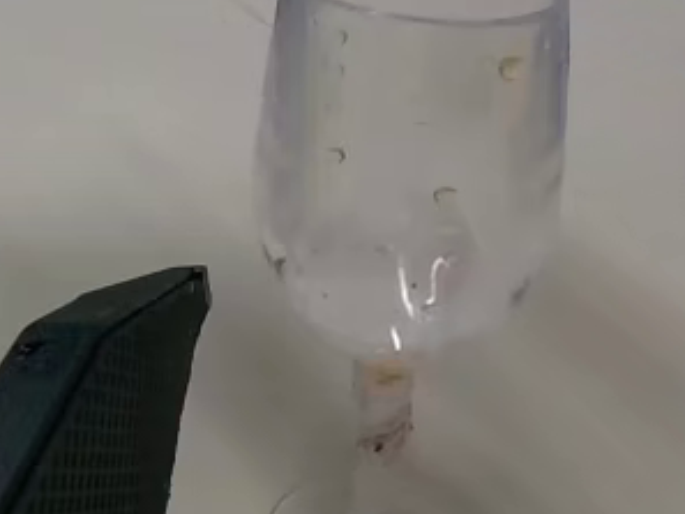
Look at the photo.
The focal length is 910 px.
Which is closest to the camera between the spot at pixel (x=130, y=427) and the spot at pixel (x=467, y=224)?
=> Closer: the spot at pixel (x=130, y=427)
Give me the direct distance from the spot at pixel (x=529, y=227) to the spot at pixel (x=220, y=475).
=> It's about 143 millimeters.
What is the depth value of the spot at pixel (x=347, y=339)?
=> Its depth is about 199 millimeters.
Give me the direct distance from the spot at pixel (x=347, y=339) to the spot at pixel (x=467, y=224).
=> I'd say 38 millimeters.
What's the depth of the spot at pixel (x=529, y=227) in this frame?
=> It's about 192 millimeters away.
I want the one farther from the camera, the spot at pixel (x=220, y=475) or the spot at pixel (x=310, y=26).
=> That would be the spot at pixel (x=220, y=475).
